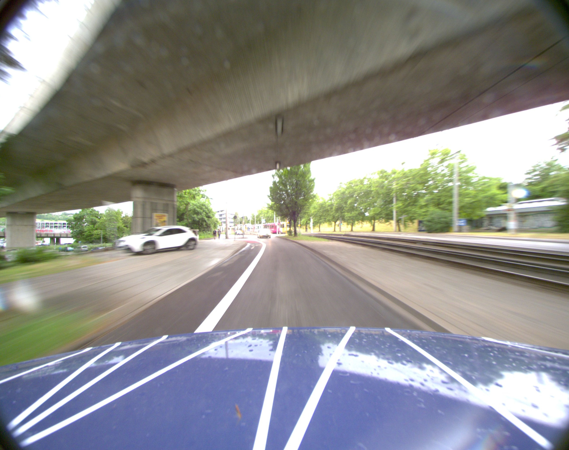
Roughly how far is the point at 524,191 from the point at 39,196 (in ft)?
261

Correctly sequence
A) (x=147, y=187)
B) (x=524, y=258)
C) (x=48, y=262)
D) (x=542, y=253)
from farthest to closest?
(x=147, y=187) → (x=48, y=262) → (x=542, y=253) → (x=524, y=258)

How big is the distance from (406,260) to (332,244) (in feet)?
24.4

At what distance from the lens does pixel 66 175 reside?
20095 millimetres

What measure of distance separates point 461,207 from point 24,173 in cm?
5794

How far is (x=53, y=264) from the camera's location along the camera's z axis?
10380mm

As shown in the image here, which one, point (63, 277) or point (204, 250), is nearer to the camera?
point (63, 277)

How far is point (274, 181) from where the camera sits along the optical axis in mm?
24457

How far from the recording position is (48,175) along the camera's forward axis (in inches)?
861

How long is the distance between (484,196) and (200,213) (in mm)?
47841

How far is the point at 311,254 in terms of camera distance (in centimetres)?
1144

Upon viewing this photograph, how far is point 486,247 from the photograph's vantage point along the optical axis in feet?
40.7

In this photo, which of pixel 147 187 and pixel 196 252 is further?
pixel 147 187

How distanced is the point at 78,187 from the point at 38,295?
949 inches

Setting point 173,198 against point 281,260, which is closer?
point 281,260

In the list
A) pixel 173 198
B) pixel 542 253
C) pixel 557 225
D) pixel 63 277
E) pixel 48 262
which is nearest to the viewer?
pixel 63 277

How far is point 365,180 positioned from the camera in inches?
2090

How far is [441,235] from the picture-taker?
80.6 feet

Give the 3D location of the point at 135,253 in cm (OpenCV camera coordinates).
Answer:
(-765, 136, 1021)

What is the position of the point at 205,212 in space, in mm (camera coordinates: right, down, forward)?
(-17307, -3170, 43315)

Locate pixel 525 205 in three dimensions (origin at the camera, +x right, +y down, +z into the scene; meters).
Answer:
(39.09, -3.57, 32.58)

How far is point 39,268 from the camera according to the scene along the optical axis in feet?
30.9

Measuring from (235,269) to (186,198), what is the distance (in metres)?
41.6
